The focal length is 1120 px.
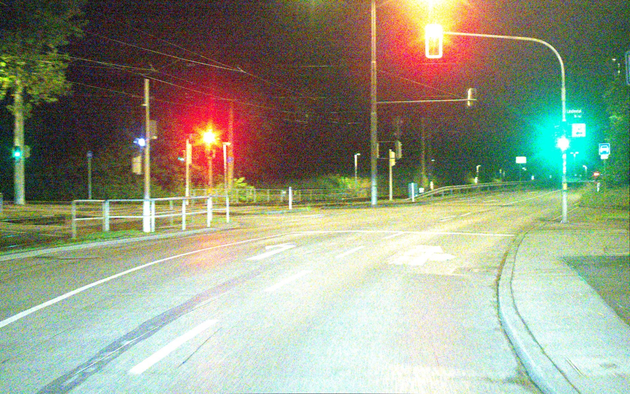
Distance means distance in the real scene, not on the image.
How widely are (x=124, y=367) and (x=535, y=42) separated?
27343 millimetres

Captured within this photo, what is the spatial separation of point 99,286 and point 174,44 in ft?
194

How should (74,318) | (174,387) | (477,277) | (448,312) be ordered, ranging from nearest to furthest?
(174,387) → (74,318) → (448,312) → (477,277)

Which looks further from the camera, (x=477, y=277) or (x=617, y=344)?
(x=477, y=277)

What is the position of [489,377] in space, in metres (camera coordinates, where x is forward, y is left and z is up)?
(8.87, -1.39, -1.45)

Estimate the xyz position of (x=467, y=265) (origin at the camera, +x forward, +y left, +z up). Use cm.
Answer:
(1949, -267, -125)

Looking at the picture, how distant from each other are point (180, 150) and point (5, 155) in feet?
46.7

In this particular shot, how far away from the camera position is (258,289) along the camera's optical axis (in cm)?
1507

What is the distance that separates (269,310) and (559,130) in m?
22.7

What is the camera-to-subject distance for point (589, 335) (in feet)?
33.6

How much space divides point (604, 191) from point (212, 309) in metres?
43.0

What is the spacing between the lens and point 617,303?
12.7 metres

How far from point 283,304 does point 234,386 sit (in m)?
5.11

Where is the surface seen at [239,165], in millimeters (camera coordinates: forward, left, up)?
(79935, 5234, 1920)

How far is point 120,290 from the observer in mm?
14928

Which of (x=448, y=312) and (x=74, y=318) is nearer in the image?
(x=74, y=318)

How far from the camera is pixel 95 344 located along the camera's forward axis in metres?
10.3

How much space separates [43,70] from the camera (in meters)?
46.0

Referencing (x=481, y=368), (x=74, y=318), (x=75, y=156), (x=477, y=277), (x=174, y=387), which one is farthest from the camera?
(x=75, y=156)

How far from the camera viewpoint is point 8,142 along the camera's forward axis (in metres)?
73.4

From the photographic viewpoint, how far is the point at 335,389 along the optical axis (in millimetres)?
8195

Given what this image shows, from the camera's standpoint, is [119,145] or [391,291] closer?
[391,291]

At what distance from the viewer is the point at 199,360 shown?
949 centimetres
